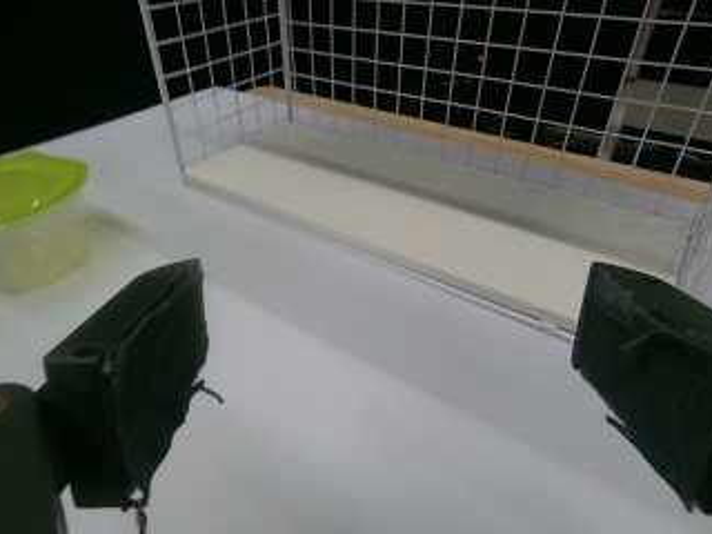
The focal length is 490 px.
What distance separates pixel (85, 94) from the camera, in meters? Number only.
0.710
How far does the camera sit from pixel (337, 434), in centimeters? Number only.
23.6
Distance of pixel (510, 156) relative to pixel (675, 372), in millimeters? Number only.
427
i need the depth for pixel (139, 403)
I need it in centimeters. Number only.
7.3
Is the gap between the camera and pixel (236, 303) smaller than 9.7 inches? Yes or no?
no
